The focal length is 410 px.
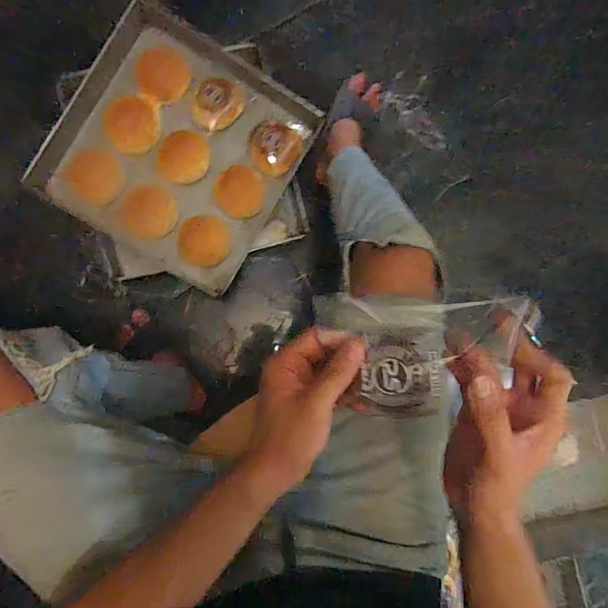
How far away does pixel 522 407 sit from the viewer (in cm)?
31.8

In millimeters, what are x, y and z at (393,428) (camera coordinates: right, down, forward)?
(100, 139, 444)

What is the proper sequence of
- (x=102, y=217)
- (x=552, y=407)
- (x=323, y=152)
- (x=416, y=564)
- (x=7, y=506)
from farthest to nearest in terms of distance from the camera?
(x=323, y=152) → (x=102, y=217) → (x=416, y=564) → (x=7, y=506) → (x=552, y=407)

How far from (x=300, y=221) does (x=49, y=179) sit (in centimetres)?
47.8

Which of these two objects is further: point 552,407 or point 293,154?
point 293,154

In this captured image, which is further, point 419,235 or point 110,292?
point 110,292

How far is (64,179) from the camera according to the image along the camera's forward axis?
30.87 inches

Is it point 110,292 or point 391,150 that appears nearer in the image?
point 110,292

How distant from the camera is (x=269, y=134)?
0.809 meters

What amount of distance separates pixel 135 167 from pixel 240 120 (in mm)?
228

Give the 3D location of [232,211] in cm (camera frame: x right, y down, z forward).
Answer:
(-14.6, -18.5, 84.8)

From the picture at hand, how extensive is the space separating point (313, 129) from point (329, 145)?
6.1 cm

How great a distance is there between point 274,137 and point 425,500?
0.678 m

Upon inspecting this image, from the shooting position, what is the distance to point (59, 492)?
1.292 ft

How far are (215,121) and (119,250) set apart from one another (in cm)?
31.5

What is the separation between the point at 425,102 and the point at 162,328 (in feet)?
2.476

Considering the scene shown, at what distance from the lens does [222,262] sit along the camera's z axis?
0.819m

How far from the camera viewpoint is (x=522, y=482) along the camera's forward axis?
1.000 feet

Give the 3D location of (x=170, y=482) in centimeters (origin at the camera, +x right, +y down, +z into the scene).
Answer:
(-14.9, 20.0, 44.1)

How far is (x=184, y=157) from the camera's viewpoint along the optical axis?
2.733 feet

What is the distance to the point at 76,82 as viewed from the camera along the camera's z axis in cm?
78.0

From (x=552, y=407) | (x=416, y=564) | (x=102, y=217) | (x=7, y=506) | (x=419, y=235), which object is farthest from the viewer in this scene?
(x=102, y=217)

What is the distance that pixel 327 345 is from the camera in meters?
0.320
